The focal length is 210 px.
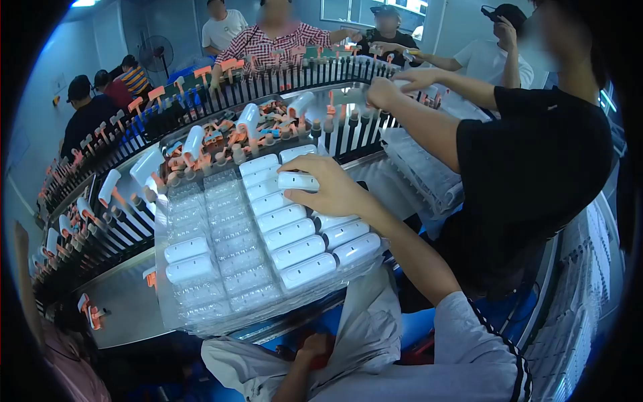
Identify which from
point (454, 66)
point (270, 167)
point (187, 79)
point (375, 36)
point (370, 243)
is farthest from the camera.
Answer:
point (375, 36)

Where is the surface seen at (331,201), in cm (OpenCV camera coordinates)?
(1.6, -0.3, 29.8)

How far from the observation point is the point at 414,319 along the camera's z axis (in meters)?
0.98

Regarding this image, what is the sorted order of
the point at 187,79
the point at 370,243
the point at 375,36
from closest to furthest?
the point at 370,243
the point at 187,79
the point at 375,36

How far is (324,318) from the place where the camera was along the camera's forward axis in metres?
1.10

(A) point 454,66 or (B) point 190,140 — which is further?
(A) point 454,66

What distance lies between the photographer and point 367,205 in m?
0.31

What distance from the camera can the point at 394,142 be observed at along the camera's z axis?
57.7 centimetres

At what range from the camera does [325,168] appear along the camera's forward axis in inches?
11.57

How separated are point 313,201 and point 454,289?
11.84 inches

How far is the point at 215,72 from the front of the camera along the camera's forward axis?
74.7cm

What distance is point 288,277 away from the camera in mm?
248

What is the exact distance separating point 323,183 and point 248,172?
0.501 ft

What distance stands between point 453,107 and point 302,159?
863 millimetres

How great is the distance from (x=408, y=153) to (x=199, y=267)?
0.57 metres

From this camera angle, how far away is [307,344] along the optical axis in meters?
0.54

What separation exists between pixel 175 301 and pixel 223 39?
2.44 m

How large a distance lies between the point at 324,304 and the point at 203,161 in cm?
112.4

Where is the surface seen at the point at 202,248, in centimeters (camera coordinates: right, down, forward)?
(-16.8, 6.4, 25.5)

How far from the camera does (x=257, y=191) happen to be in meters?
0.33

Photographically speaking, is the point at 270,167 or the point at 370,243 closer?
the point at 370,243

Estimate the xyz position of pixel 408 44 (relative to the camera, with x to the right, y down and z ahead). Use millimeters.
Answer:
(682, -1224, 1122)
